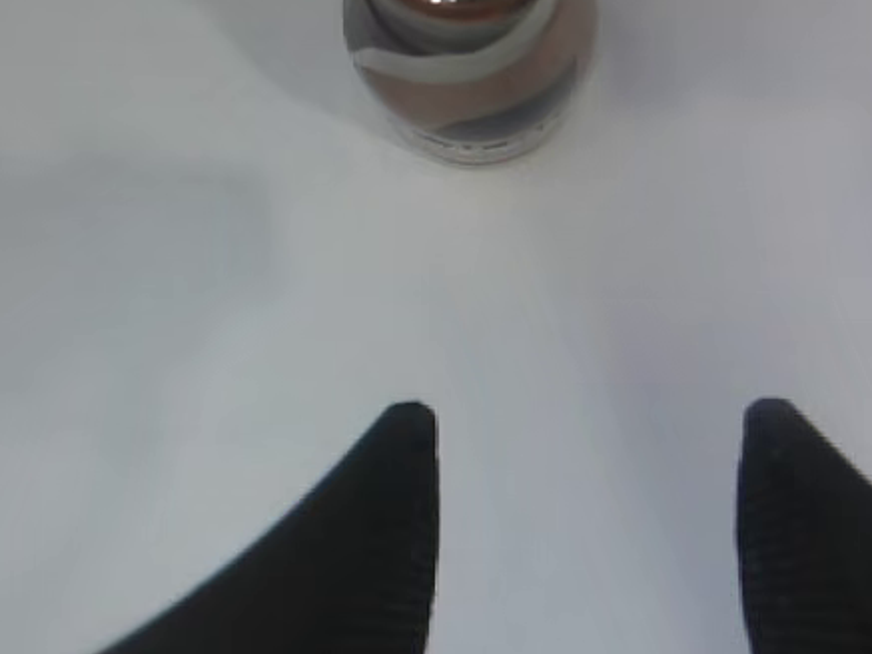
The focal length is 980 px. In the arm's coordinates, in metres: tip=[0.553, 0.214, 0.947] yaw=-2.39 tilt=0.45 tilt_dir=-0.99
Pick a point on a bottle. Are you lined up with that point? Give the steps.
Bottle: at (471, 6)
Where the gripper would land: (534, 360)
Offset right in the picture ~ -0.016 m
Offset up in the picture ~ 0.069 m
Picture right, in the arm's axes = (cos(yaw), sin(yaw)) = (cos(-2.39), sin(-2.39)) = (-0.731, -0.683)
Picture up, in the arm's axes = (-sin(yaw), cos(yaw)) = (0.683, -0.731)
Move = offset right * picture right + offset up * picture up = -0.016 * (-0.731, -0.683) + 0.069 * (0.683, -0.731) = (0.059, -0.040) m
Goal = tip + move = (0.553, 0.214) + (0.059, -0.040) = (0.612, 0.174) m
Distance to move = sqrt(0.059**2 + (-0.040)**2) = 0.071 m
Lined up (within 0.02 m)? 0.071 >= 0.02, so no
